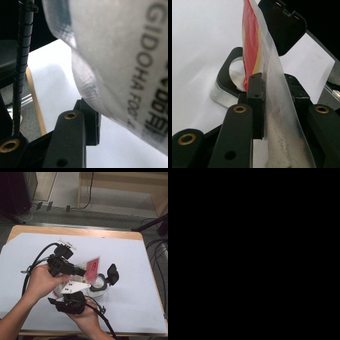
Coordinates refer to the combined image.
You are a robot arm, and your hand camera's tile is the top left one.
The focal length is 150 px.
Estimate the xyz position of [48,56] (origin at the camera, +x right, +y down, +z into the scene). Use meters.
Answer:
(-0.077, -0.062, 0.359)

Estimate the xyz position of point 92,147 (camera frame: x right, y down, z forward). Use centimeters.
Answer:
(1.1, 8.2, 19.8)

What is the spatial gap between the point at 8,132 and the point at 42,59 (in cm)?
16.4

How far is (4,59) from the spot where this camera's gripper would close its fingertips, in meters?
0.181

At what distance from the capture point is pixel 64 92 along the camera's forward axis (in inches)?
10.88

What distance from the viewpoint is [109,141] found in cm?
19.4

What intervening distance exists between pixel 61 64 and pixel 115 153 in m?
0.207

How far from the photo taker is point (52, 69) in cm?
32.5

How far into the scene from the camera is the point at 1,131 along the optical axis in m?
0.315

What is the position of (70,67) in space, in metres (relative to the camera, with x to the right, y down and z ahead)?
(-0.026, -0.033, 0.311)

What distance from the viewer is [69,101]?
0.259 m

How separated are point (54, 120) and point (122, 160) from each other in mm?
118

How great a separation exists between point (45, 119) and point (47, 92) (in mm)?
56

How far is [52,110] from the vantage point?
0.261 m

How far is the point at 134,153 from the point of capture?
0.173 metres

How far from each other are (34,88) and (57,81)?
48 mm

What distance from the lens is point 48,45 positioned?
388 mm

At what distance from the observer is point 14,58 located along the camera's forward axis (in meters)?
0.225
